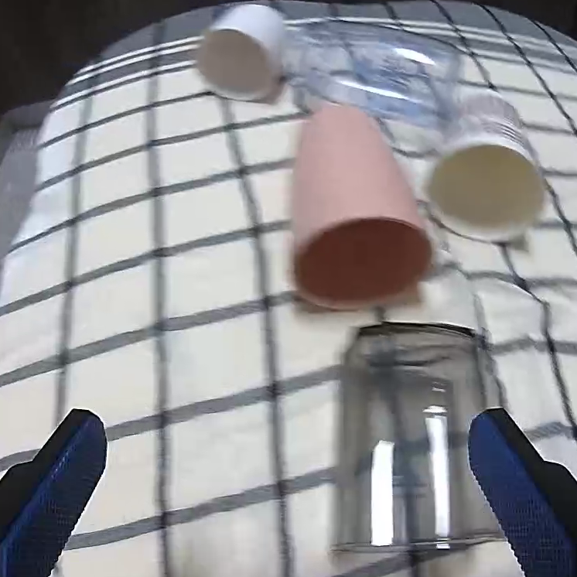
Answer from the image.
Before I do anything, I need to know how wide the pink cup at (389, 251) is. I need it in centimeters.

6.0 cm

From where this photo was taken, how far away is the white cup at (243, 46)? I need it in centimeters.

32.4 cm

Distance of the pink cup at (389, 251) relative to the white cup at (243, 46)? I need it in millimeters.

200 mm

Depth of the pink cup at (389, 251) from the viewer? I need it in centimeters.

24.3 cm

